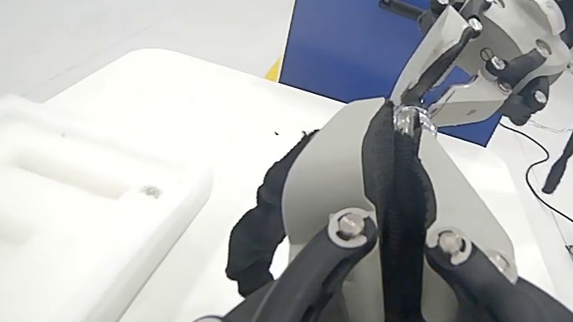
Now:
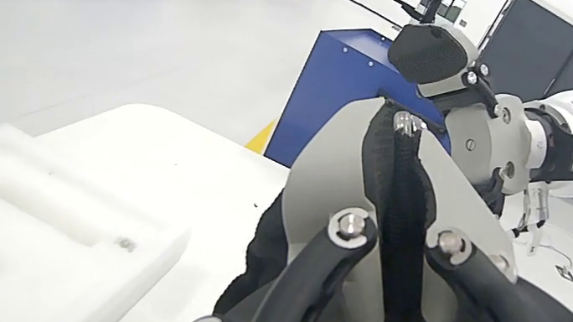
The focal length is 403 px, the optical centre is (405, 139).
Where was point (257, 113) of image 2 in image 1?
[273, 39]
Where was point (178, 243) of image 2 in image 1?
[202, 182]
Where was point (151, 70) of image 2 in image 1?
[159, 12]
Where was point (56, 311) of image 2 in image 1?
[93, 265]
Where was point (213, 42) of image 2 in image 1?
out of view
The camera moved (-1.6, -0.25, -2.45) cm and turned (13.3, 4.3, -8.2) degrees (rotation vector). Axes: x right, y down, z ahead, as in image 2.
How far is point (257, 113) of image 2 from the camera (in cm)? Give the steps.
Match in image 1: (273, 39)
Lens distortion: small
With the camera's turn undone = (273, 39) rotated by (-13.3, -4.3, 8.2) degrees = (253, 113)
Shift in x = 253 - 257 = -4 px, too small to triangulate
Depth ≈ 231.6 cm
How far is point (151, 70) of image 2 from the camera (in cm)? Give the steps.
Match in image 1: (159, 12)
Lens distortion: too large to triangulate
Depth ≈ 210.3 cm
